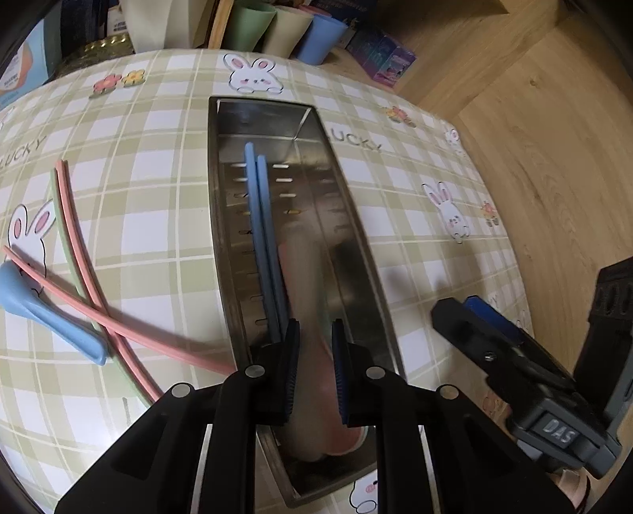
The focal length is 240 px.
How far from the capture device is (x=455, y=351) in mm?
213

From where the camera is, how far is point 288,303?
5.94 inches

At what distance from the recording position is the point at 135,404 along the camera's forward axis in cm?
9.6

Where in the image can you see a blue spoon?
(47, 316)

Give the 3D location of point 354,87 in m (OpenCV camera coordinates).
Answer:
(0.064, -0.286, 0.337)

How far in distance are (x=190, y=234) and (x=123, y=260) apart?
0.171 ft

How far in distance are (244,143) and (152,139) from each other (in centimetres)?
8.7

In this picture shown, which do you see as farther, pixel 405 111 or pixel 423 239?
pixel 405 111

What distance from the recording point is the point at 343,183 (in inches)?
6.71

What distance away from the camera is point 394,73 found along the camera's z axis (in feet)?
1.40

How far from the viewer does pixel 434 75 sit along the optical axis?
0.36 m

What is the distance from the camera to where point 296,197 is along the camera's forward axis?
19.9cm

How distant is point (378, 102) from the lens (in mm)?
347

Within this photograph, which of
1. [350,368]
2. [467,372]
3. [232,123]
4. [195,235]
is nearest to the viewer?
[350,368]

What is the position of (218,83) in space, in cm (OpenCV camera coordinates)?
(-11.4, -20.4, 21.7)

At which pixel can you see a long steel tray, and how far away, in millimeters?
(356, 245), 159 millimeters

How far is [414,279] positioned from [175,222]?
8.26 inches

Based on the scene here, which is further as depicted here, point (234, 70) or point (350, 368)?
point (234, 70)

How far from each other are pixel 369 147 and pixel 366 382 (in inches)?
10.64
